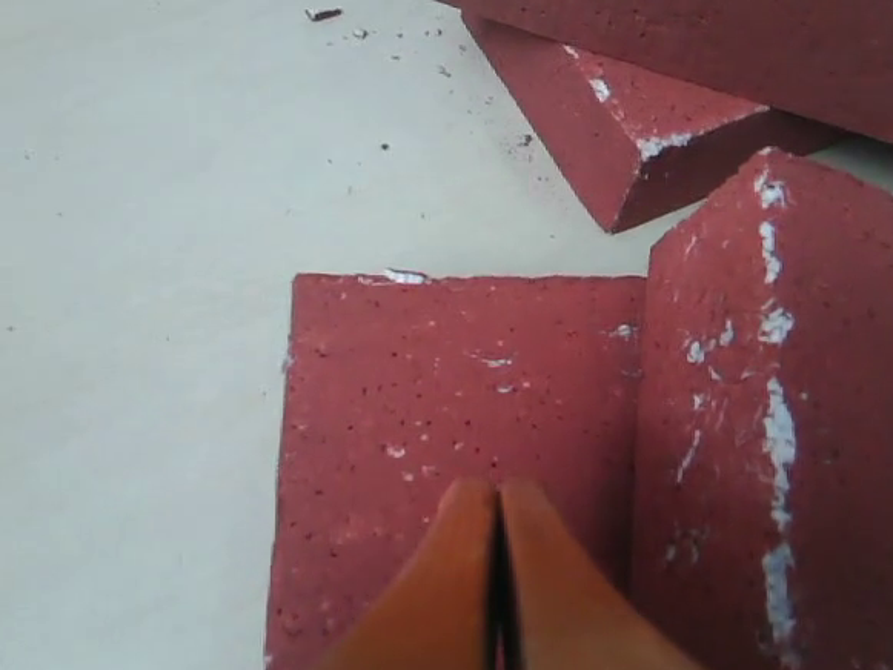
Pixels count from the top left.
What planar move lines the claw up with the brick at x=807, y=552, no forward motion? Along its own axes, the gripper should go toward the brick at x=807, y=552 by 4.8 cm to the right and 0.2 cm down.
